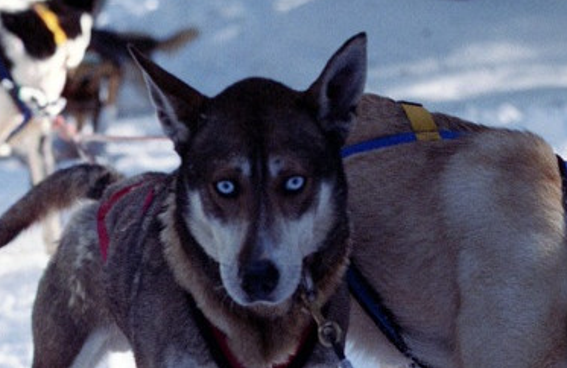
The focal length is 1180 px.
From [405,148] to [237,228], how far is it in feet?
2.88

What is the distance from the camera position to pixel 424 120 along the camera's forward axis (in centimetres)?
353

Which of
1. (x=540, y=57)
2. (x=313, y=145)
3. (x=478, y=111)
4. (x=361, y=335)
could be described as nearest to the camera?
(x=313, y=145)

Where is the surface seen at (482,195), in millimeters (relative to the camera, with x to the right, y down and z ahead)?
(532, 31, 3170)

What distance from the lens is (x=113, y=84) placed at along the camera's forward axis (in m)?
10.6

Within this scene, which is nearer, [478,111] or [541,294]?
[541,294]

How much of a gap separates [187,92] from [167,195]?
0.37 metres

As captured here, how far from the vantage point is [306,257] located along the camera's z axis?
2873 millimetres

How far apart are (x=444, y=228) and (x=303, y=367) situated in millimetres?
589

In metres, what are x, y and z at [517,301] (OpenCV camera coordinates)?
(0.59, 0.30, 2.96)

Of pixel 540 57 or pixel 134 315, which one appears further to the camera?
pixel 540 57

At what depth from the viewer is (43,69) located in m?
7.55

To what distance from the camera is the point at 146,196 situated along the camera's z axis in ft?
11.3

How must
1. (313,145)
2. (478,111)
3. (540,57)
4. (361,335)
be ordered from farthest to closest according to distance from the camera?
(540,57)
(478,111)
(361,335)
(313,145)

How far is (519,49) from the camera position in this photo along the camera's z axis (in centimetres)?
1255

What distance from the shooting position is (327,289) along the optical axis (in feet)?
9.63

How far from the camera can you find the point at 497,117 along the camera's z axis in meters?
8.89

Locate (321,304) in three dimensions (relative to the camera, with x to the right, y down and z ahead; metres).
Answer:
(0.09, 0.30, 2.92)

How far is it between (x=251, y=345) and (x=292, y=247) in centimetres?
29

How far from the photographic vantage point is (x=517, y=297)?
117 inches

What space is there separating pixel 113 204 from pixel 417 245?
0.99 meters

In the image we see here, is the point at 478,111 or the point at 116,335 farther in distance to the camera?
the point at 478,111

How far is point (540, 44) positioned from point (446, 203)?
968 centimetres
